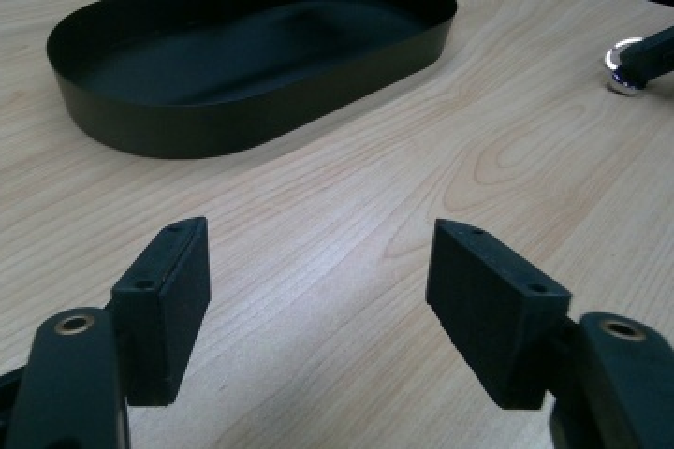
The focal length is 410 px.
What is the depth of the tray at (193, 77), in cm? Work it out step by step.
Actual size: about 20.1 cm
Edge pixels: (57, 79), (397, 79)
Apparent size = 397 - 57 = 340 px
Depth = focal length * actual size / apparent size = 410 * 20.1 / 340 = 24.2 cm
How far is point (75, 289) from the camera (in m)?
0.15
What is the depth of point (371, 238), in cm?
17.9
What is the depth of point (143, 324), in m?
0.07
